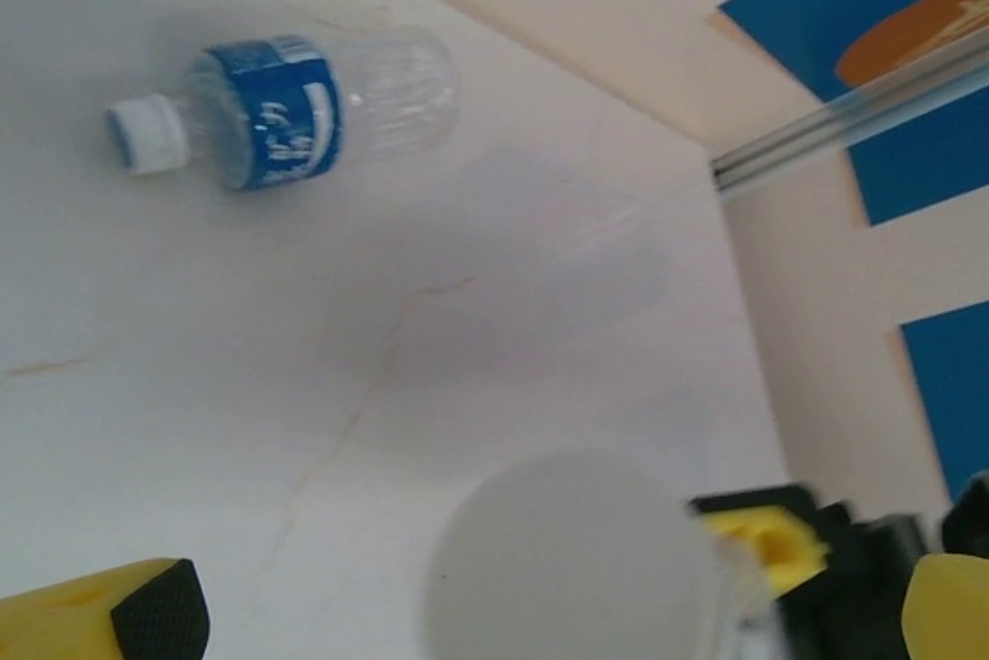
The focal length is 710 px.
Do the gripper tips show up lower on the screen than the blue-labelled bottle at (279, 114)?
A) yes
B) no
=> A
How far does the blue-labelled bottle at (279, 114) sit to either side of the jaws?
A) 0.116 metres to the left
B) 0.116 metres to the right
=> A
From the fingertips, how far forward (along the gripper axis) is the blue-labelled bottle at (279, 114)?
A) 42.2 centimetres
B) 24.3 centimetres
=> B
